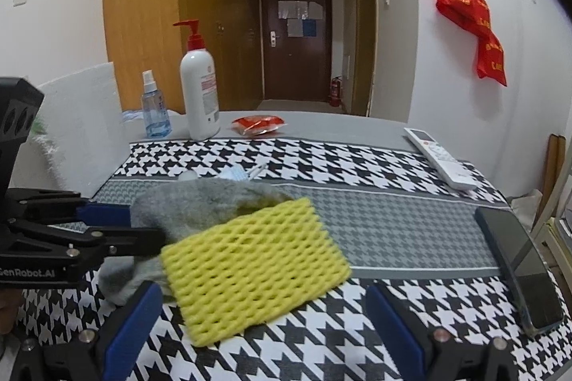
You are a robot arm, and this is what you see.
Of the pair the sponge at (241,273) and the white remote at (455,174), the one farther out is the white remote.
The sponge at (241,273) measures 69 millimetres across.
